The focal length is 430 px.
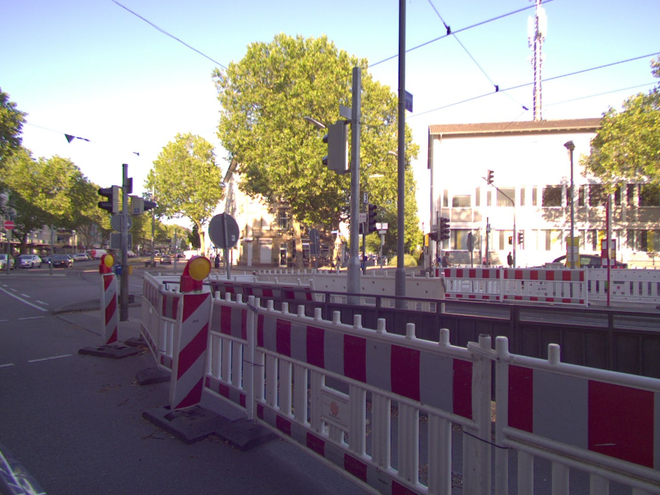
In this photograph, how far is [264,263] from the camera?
54.0 metres

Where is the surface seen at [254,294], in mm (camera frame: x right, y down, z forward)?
(-1040, 620, 5856)

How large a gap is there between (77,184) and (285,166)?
167ft

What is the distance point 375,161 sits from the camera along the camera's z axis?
44.7m

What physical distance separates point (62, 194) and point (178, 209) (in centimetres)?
2011

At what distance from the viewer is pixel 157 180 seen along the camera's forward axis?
60.2 metres

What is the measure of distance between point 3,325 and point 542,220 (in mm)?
37157

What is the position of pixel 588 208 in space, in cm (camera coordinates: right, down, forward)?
(2180, -323, 3537)

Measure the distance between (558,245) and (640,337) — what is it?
3177 cm

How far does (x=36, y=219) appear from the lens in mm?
69131

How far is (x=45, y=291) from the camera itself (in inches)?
698

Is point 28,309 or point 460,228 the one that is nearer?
point 28,309

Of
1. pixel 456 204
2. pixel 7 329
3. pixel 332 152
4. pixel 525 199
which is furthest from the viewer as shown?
pixel 456 204

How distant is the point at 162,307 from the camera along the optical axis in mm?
5043

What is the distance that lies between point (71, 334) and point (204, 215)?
5751 cm

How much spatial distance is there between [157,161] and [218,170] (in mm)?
13474

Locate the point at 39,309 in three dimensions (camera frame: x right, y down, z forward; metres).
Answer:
(-7.87, 1.64, 11.73)

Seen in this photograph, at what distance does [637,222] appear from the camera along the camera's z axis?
34.5m

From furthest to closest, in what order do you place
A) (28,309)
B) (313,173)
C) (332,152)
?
(313,173), (28,309), (332,152)

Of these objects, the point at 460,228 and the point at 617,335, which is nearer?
the point at 617,335

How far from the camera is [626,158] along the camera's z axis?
27510 millimetres

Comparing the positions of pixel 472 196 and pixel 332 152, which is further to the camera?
pixel 472 196

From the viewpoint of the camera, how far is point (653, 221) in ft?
113
